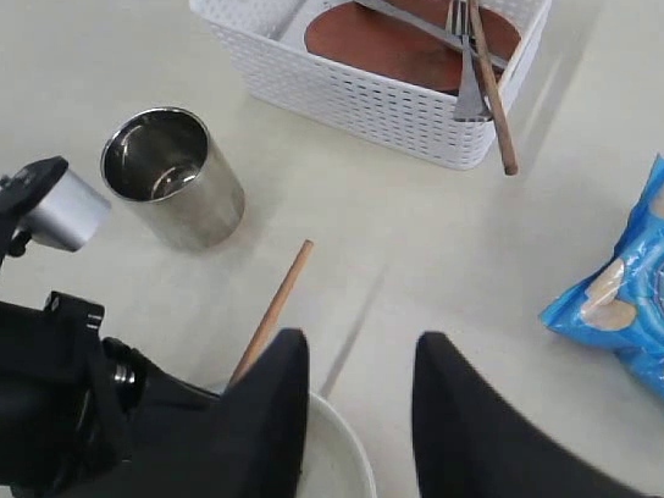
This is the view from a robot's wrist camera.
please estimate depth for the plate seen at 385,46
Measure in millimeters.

418 mm.

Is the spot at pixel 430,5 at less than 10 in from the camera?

No.

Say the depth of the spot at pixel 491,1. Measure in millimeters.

435 mm.

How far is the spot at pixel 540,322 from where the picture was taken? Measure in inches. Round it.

14 in.

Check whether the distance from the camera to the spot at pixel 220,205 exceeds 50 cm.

No.

